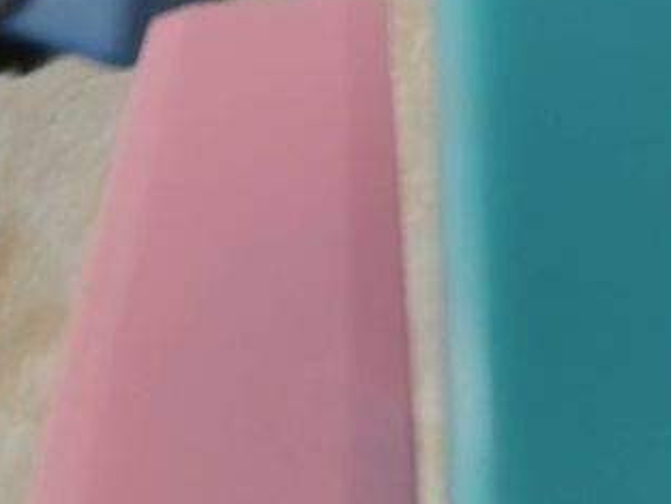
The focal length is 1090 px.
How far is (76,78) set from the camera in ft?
2.231

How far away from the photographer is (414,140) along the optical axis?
390 millimetres

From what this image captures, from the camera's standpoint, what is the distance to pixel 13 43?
29.7 cm

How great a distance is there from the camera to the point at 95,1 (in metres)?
0.263

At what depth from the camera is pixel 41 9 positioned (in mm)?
267

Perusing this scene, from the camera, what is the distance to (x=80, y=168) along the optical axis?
2.001ft

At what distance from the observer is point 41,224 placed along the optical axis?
618 mm

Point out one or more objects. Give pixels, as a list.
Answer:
- pink socket [245,445]
